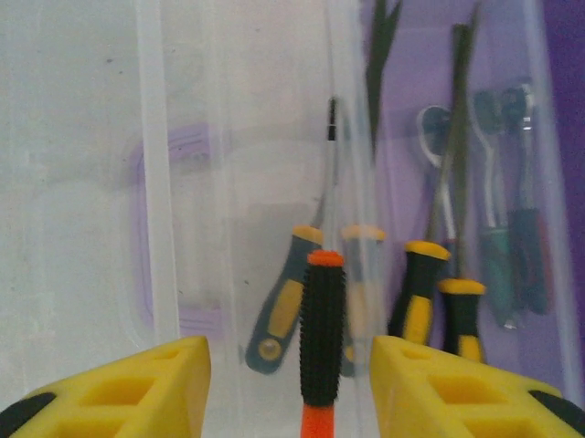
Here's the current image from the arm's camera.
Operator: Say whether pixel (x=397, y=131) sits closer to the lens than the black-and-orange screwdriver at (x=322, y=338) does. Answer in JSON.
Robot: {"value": false}
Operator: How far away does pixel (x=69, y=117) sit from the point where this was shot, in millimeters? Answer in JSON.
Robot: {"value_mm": 222}
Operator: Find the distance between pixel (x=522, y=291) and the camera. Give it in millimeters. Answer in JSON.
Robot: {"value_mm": 219}
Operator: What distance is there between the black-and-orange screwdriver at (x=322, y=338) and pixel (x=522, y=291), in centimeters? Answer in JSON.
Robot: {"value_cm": 17.5}
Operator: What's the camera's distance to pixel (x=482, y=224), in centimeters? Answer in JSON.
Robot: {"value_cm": 23.0}
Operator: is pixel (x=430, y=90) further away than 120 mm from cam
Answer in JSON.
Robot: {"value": true}
